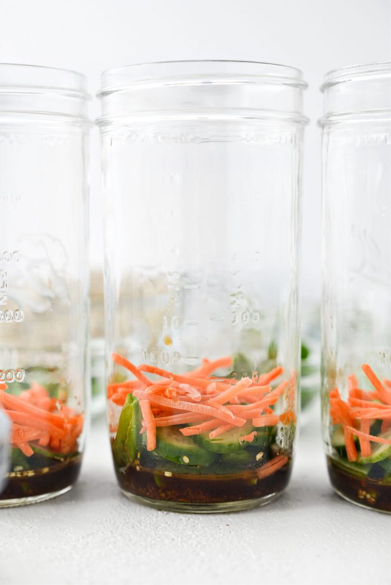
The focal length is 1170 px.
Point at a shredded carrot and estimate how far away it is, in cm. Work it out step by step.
Position in the image: (190, 407)
Opposite edges: (133, 392), (244, 421)
Size in pixels = √((244 - 133)² + (421 - 392)²) = 115 px
Physical size ≈ 4.6 cm
Depth = focal length · physical size / size in pixels = 1170 · 4.6 / 115 = 46.8 cm
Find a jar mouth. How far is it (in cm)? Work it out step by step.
Position in the image: (198, 75)
Opposite edges: (103, 76), (299, 71)
Size in pixels = √((299 - 103)² + (76 - 71)²) = 196 px
Physical size ≈ 7.9 cm
Depth = focal length · physical size / size in pixels = 1170 · 7.9 / 196 = 47.2 cm
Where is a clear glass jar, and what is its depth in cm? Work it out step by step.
Position in the image: (201, 278)
Opposite edges: (201, 64), (201, 510)
Size in pixels = 510 - 64 = 446 px
Physical size ≈ 18.2 cm
Depth = focal length · physical size / size in pixels = 1170 · 18.2 / 446 = 47.7 cm
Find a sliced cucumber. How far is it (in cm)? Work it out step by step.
Position in the image: (127, 432)
Opposite edges: (121, 466), (132, 395)
Size in pixels = √((132 - 121)² + (466 - 395)²) = 72 px
Physical size ≈ 3.0 cm
Depth = focal length · physical size / size in pixels = 1170 · 3.0 / 72 = 48.8 cm
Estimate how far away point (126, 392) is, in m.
0.486
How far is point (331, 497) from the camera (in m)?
0.508
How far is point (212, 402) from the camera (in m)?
0.469
